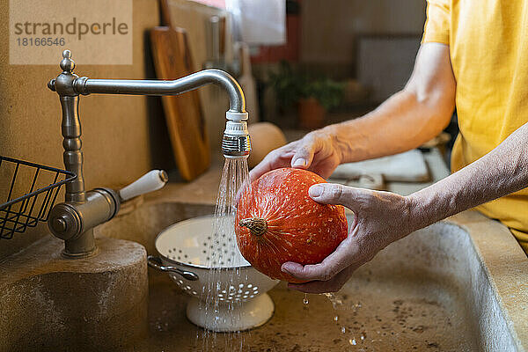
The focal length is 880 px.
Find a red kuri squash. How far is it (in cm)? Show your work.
Pixel: (286, 223)
Edges: (235, 221), (346, 224)
Size in pixels = √((346 - 235)² + (224 - 221)²) = 111 px
Physical size ≈ 15.8 cm
Distance from the camera = focal length · physical size / size in pixels = 880 · 15.8 / 111 = 125.3 cm
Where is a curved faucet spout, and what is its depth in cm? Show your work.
Pixel: (165, 86)
Edges: (73, 84), (240, 88)
Size in pixels = √((240 - 73)² + (88 - 84)²) = 167 px
Physical size ≈ 23.4 cm
Distance from the camera = focal length · physical size / size in pixels = 880 · 23.4 / 167 = 123.3 cm
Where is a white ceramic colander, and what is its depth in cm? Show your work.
Pixel: (219, 285)
Edges: (169, 227), (260, 325)
Size in pixels = √((260 - 169)² + (325 - 227)²) = 134 px
Physical size ≈ 22.6 cm
Distance from the camera = focal length · physical size / size in pixels = 880 · 22.6 / 134 = 148.4 cm
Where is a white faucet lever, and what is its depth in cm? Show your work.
Pixel: (144, 184)
Edges: (120, 196), (166, 174)
Size in pixels = √((166 - 120)² + (196 - 174)²) = 51 px
Physical size ≈ 8.3 cm
Distance from the camera = focal length · physical size / size in pixels = 880 · 8.3 / 51 = 143.2 cm
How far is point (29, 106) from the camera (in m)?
1.434
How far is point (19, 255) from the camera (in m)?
1.405
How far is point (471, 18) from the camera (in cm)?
153.2
